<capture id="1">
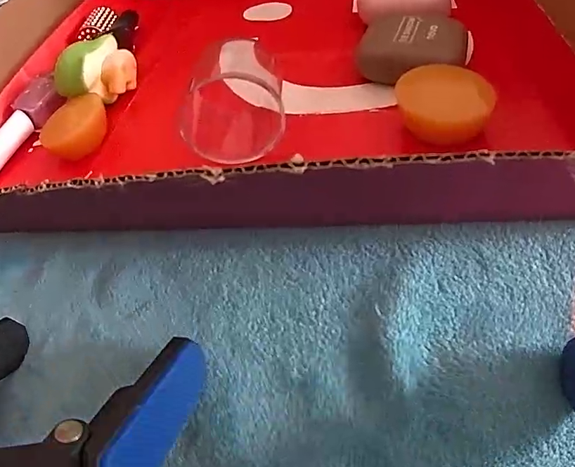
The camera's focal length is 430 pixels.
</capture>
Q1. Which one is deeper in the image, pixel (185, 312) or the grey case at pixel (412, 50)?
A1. The grey case at pixel (412, 50) lies farther out.

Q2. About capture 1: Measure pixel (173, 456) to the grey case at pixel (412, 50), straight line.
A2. Around 17.0 cm, point to point.

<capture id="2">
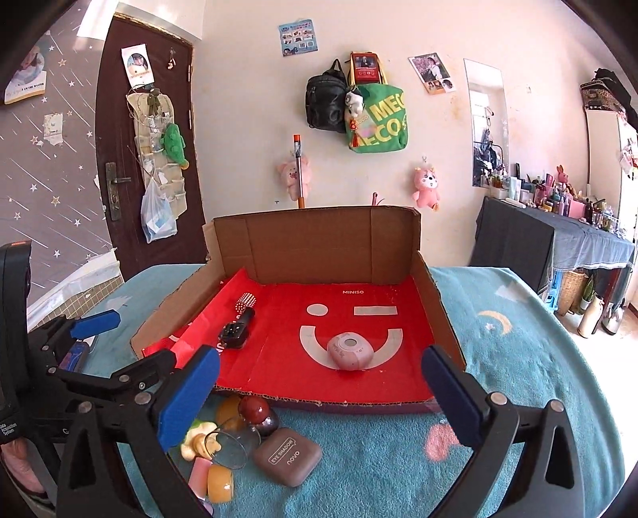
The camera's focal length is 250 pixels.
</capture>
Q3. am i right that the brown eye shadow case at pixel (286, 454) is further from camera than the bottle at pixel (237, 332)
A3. No

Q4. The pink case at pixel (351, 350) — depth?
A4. Its depth is about 25.2 cm.

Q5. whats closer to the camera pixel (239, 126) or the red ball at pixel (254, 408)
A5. The red ball at pixel (254, 408) is closer.

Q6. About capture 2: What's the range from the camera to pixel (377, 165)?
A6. It's 125.4 cm away.

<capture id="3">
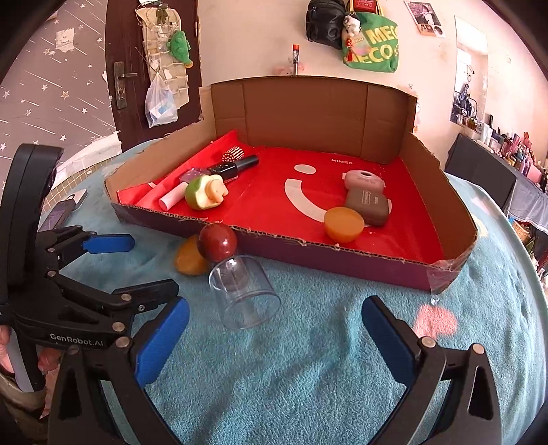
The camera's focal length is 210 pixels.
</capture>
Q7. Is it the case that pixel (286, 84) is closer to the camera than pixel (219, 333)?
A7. No

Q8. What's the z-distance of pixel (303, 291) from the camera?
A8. Depth: 15.0 cm.

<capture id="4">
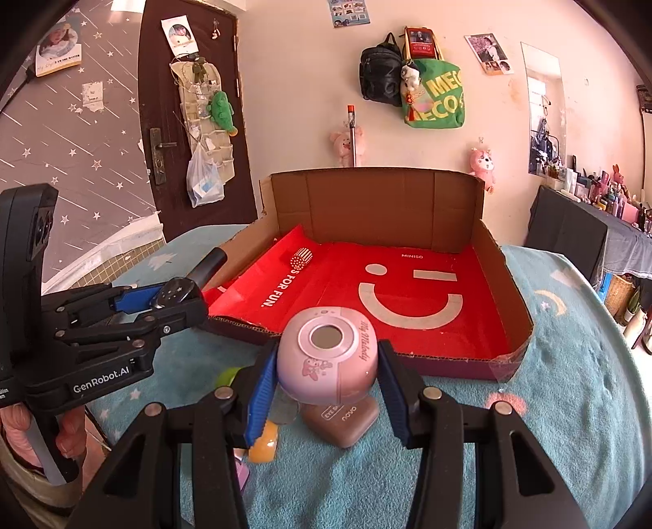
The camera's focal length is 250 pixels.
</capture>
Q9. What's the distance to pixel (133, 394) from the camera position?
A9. 19.1 cm.

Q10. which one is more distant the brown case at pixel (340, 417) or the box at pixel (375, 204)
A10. The box lies farther out.

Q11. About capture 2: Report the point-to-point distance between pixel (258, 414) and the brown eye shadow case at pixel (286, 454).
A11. The distance is about 4.2 cm.

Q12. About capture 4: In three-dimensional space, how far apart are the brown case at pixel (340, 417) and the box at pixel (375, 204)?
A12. I'd say 32.2 cm.

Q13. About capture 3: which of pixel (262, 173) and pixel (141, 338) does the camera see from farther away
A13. Pixel (262, 173) is further away.

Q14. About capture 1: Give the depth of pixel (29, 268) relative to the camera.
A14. Looks like 16.1 cm.

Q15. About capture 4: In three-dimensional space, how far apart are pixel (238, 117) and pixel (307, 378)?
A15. 163.8 cm or so.

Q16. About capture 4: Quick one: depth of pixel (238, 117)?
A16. I'd estimate 122.5 cm.

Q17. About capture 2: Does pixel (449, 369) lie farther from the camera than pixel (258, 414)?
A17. No

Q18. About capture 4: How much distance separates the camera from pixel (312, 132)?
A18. 125.4 cm.

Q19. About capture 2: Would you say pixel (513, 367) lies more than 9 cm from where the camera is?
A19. Yes

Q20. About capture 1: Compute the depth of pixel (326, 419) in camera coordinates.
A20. The camera is 10.3 cm from pixel (326, 419).

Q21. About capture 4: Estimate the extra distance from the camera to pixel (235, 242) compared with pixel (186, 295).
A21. It's 20.4 cm farther away.

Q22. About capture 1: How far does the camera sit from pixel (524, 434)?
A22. Depth: 8.7 cm.

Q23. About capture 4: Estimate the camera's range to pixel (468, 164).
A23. 110.9 cm.

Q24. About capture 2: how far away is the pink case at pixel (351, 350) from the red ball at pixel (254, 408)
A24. Looks like 12.1 cm.

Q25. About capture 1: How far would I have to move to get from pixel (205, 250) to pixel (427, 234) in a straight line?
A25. Somewhere around 7.4 cm.

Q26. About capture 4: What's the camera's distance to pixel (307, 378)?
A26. Somewhere near 9.2 cm.

